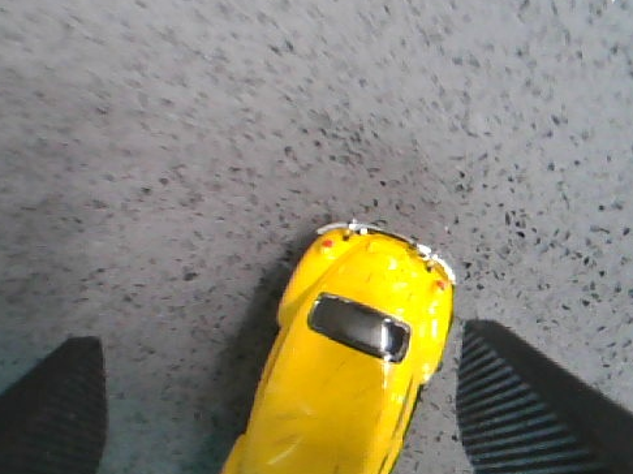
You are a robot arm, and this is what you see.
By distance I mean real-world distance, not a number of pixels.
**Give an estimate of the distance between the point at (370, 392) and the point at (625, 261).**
8.2 cm.

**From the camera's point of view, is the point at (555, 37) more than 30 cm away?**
No.

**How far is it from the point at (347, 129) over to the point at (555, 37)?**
6.3 cm.

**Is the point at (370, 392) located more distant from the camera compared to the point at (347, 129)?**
No.

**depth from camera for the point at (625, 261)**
18.4 cm.

